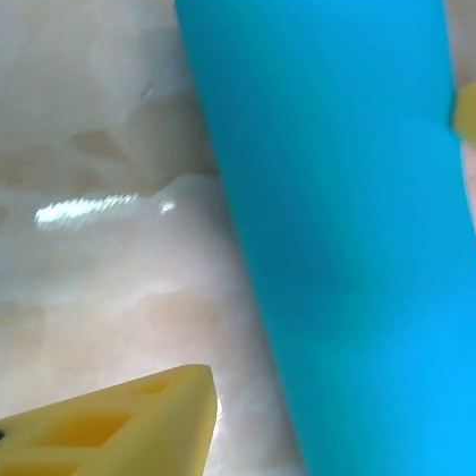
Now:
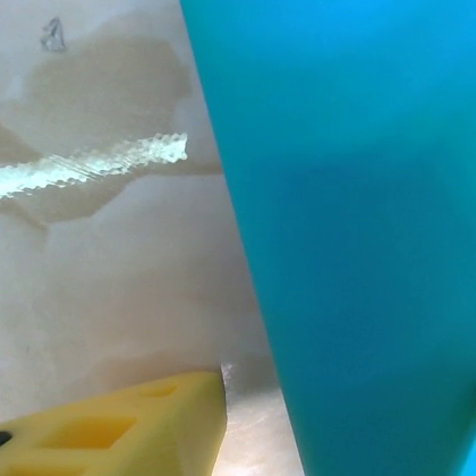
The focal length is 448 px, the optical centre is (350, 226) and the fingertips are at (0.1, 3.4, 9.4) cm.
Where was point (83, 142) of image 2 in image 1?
[154, 151]
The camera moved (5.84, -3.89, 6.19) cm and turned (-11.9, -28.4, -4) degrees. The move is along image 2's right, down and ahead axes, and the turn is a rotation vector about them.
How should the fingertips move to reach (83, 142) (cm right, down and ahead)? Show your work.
In image 1: (154, 151)
Lens distortion: small
With the camera's turn undone = (154, 151) rotated by (11.9, 28.4, 4) degrees = (393, 53)
Parallax in x = 393 - 83 = 310 px
Pixels from centre = 393 - 350 = 43 px
Depth = (focal length * move right - pixels from centre * move ahead) / parallax = (448 * 5.84 - 43 * 6.19) / 310 = (2616.32 - 266.17) / 310 = 2350.15 / 310 = 7.6 cm
Right of the camera = (x - centre x) * depth / focal length = (83 - 350) * 7.6 / 448 = -4.5 cm
Down from the camera = (y - centre y) * depth / focal length = (142 - 226) * 7.6 / 448 = -1.4 cm
Offset = (right, down, depth) - fingertips = (-4.5, -1.4, 7.6) - (0.1, 3.4, 9.4) = (-4.6, -4.8, -1.8) cm
Between the fingers? no
